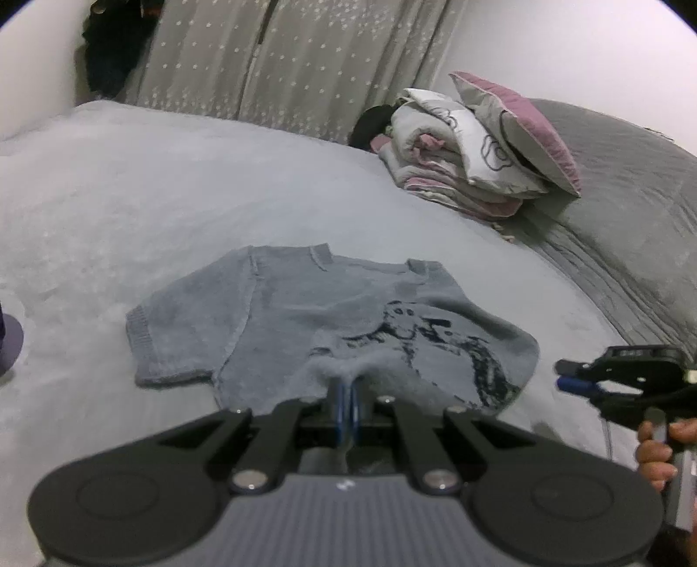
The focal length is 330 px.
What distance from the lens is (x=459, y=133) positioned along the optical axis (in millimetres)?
967

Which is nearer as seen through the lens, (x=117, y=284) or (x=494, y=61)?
(x=117, y=284)

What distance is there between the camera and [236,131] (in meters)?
1.078

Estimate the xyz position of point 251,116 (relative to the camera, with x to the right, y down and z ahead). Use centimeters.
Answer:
(-71.5, -149.4, 212.8)

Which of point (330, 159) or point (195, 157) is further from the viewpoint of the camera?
point (330, 159)

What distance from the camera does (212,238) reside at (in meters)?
0.412

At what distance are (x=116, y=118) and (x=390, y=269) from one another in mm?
1201

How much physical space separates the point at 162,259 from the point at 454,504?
385mm

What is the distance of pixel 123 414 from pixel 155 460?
0.582ft

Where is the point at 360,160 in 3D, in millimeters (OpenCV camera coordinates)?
(60, -620, 1249)

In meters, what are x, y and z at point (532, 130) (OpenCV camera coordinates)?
(0.549, -0.533, 0.747)

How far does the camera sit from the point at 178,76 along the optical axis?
1754mm

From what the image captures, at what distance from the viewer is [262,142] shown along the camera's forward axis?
1.010 m

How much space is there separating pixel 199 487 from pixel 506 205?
4.146 ft

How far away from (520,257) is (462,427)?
0.942 metres

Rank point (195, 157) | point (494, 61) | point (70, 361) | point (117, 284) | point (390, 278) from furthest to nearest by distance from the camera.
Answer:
1. point (494, 61)
2. point (195, 157)
3. point (390, 278)
4. point (117, 284)
5. point (70, 361)

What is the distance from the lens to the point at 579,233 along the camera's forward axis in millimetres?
869

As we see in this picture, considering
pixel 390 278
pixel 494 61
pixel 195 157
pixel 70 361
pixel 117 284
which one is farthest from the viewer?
pixel 494 61

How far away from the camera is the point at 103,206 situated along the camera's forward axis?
38.9cm

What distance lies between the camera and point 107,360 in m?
0.216

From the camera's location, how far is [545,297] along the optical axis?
2.239 feet

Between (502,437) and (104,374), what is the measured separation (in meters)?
0.264

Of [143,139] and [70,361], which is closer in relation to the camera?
[70,361]
